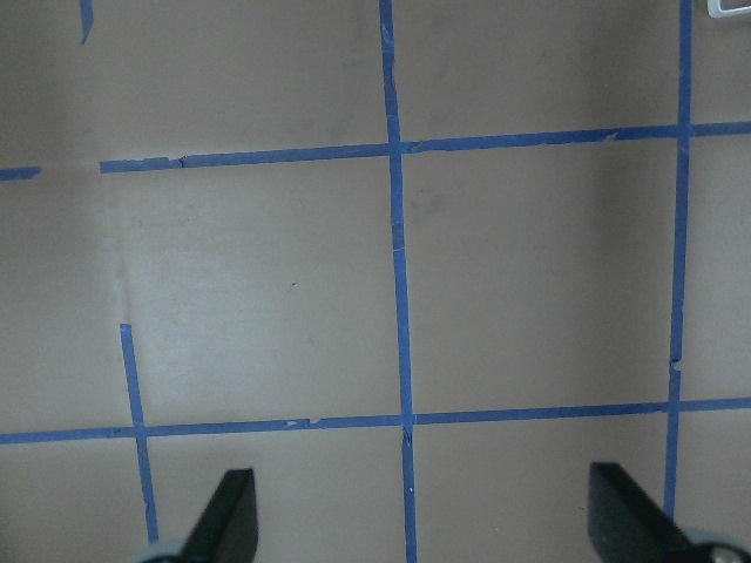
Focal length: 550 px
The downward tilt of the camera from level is 80 degrees.
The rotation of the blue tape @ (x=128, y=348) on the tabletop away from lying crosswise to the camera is 87 degrees.
